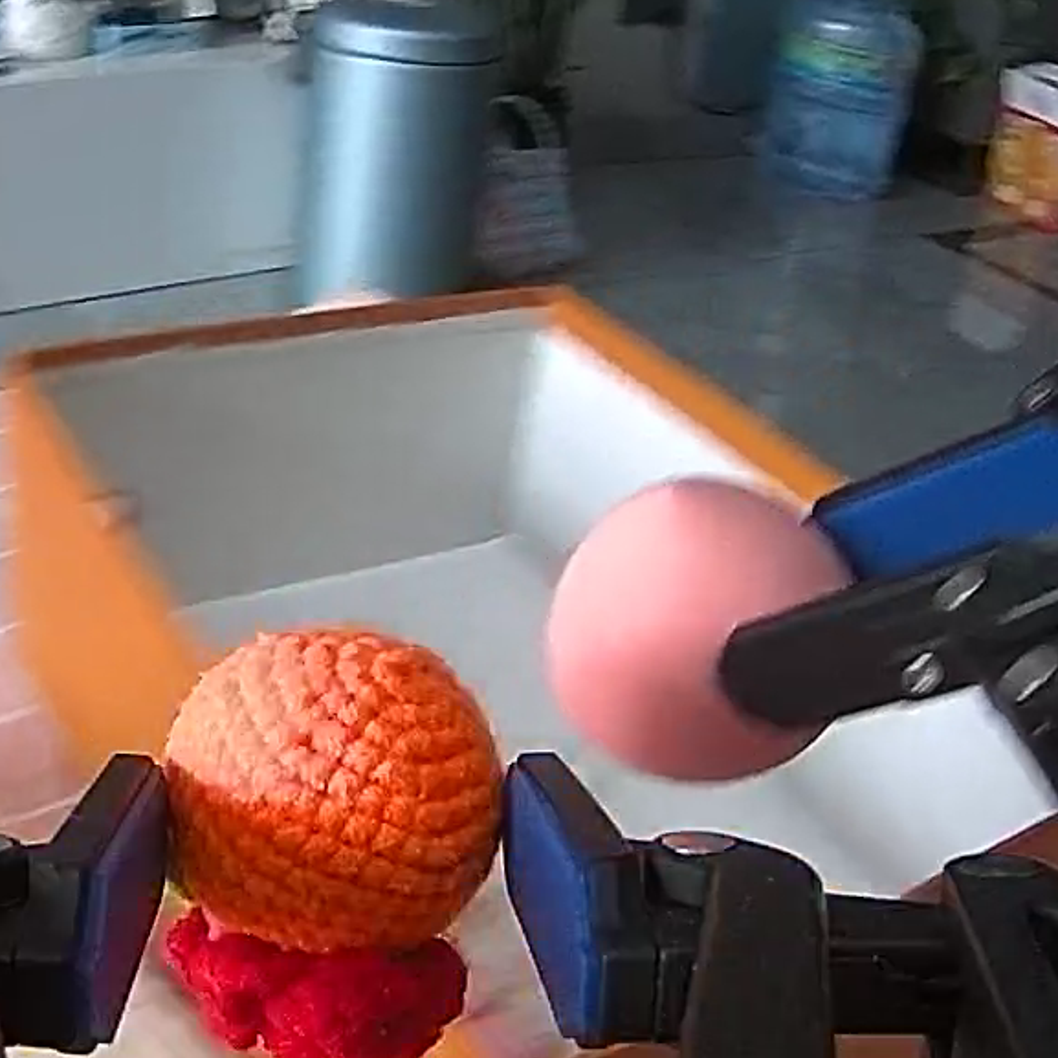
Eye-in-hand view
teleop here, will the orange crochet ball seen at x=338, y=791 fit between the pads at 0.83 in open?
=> no
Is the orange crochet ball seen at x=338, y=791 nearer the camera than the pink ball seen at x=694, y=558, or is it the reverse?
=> orange crochet ball
